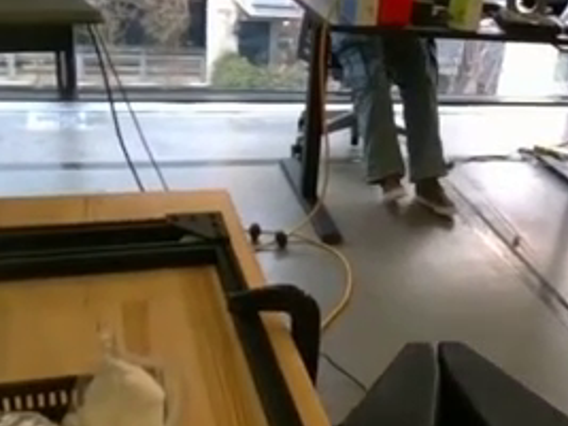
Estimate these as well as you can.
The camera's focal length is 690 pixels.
From the camera, how far is the spot at x=566, y=105, in m? Number only.
Answer: 4.27
How far is the spot at x=101, y=186 from the spot at x=479, y=13, in m? Number only.
Answer: 1.58
Looking at this photo, what's the depth of the spot at x=403, y=179, in m? Number only.
Answer: 3.03
How far from the camera would you say the spot at x=84, y=222 is, in m? Number only.
Answer: 0.76
ok so the spot at x=171, y=64 and the spot at x=101, y=186, which one is further away from the camera in this shot
Answer: spot at x=171, y=64
checking depth order, the spot at x=479, y=13 or the spot at x=413, y=143 nearer the camera?
Answer: spot at x=479, y=13
